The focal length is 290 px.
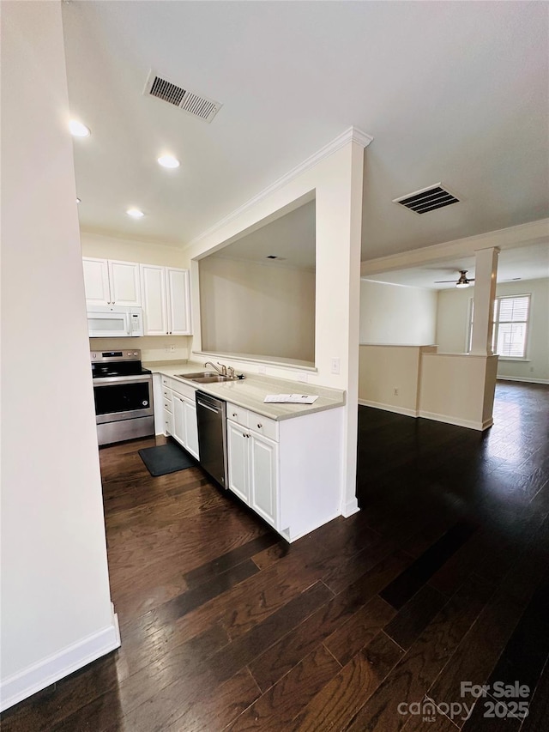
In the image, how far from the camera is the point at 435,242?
14.9ft

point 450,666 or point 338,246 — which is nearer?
point 450,666

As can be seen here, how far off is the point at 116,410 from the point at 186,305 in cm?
186

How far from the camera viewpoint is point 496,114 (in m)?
1.89

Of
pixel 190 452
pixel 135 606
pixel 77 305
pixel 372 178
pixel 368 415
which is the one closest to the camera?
pixel 77 305

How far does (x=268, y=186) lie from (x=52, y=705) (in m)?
3.52

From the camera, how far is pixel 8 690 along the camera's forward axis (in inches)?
44.8

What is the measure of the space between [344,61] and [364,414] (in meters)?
4.50

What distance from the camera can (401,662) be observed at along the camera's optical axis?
4.22 feet

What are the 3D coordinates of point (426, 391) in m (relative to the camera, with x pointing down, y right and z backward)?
(0.44, 2.58, -4.96)

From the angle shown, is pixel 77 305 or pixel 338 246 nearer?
pixel 77 305

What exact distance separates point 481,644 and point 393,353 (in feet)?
14.4

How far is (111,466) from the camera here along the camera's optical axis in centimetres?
314

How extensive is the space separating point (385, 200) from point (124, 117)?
2477mm

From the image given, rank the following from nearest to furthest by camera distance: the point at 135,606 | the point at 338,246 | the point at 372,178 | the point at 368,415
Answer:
the point at 135,606 < the point at 338,246 < the point at 372,178 < the point at 368,415

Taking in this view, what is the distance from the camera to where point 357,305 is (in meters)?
2.19

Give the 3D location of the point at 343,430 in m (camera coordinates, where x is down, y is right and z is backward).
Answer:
(0.50, 0.53, -2.26)

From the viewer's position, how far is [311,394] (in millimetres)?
2357

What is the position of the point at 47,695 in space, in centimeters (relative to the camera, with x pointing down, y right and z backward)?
(132, -91, -117)

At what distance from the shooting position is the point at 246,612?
1.52 metres

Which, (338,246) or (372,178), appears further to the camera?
(372,178)

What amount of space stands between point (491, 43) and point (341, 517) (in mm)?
2950

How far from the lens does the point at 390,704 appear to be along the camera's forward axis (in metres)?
1.14
